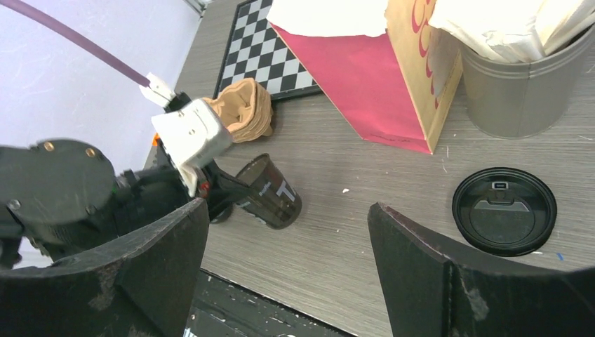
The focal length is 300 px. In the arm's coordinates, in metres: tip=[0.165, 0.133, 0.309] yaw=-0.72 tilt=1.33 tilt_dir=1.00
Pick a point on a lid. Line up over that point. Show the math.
Lid: pixel (504, 210)
Going straight down, the gripper lands at: (416, 267)
Error right in the picture ≈ 0.107 m
Error up in the picture ≈ 0.049 m
Picture right, in the arm's axes = (cos(yaw), sin(yaw)) = (cos(-0.72), sin(-0.72)) = (0.752, -0.659)
Picture up, in the arm's axes = (-sin(yaw), cos(yaw)) = (0.659, 0.752)
Move = error right · picture right + error up · picture up = 0.107 · (0.752, -0.659) + 0.049 · (0.659, 0.752) = (0.113, -0.034) m
New position = tip + move = (0.165, 0.133) + (0.113, -0.034) = (0.278, 0.099) m
Length of the move = √(0.113² + (-0.034)²) = 0.118 m
Lined up before the move (within 0.02 m)? 0.118 ≥ 0.02, so no
